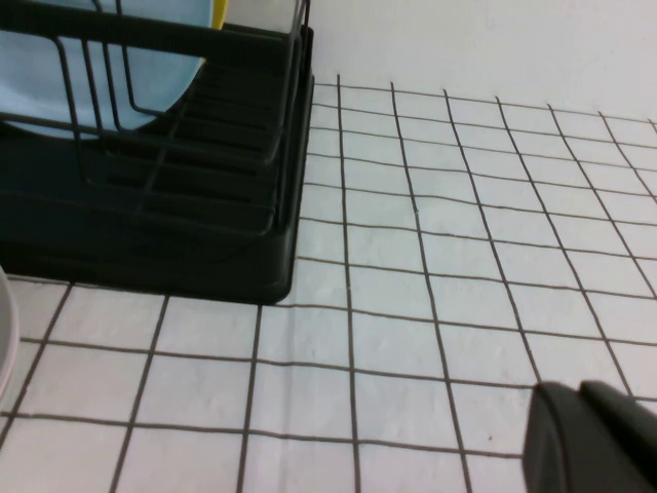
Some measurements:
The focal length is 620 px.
- What depth would a depth sensor at the camera report for the rack at <206, 227>?
a: 11 cm b: 20 cm c: 36 cm
- c
- What depth would a depth sensor at the camera report for point <293, 236>?
a: 40 cm b: 25 cm c: 16 cm
- a
- What depth would a depth sensor at the camera report for point <585, 156>?
a: 57 cm b: 125 cm
- a
- What depth would a depth sensor at the camera report for point <408, 392>?
a: 61 cm b: 34 cm
- b
- What depth would a depth sensor at the camera report for point <606, 456>?
a: 5 cm b: 9 cm
- b
- What depth would a depth sensor at the camera report for point <616, 261>?
a: 74 cm b: 46 cm c: 197 cm d: 121 cm
- b
